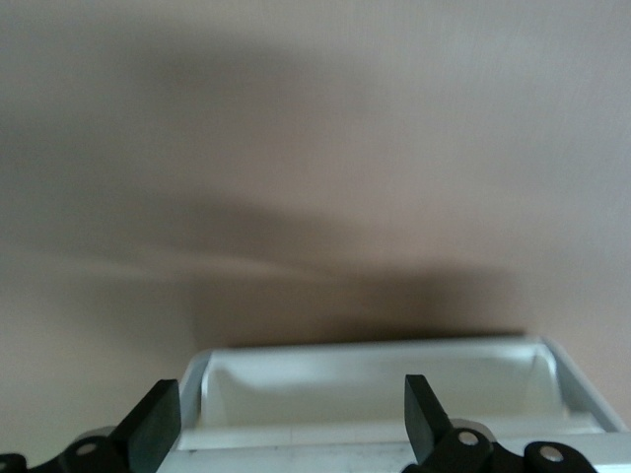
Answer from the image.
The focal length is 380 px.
I'd like the distance from the camera to the surface at (109, 236). [centimeters]
25.6 cm
I'd like the distance from the camera to the surface at (38, 63). [centimeters]
20.6 cm
I'd like the distance from the camera to the surface at (425, 56). [centimeters]
20.5 cm
